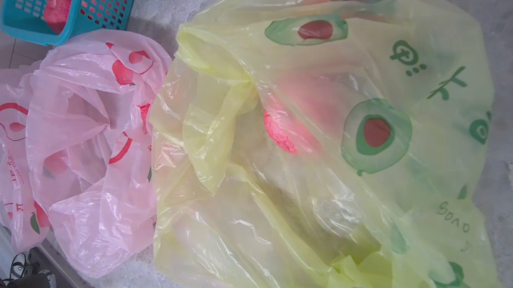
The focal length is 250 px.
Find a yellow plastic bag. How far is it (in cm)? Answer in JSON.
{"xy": [361, 159], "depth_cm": 14.8}
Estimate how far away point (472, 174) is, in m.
0.135
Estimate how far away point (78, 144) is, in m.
0.462
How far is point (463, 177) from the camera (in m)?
0.135
